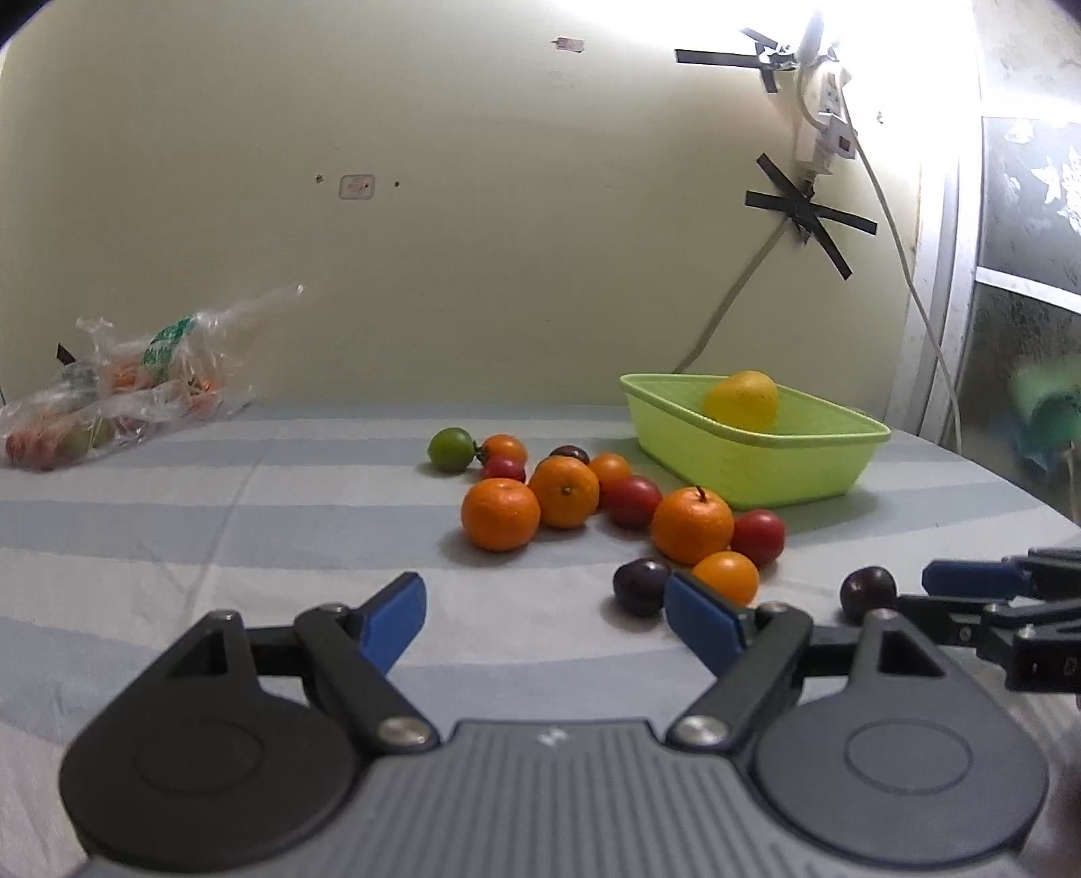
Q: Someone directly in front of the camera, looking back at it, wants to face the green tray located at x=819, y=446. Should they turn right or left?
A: left
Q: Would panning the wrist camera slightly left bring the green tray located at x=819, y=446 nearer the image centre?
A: no
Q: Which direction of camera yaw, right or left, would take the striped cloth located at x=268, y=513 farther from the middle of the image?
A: right
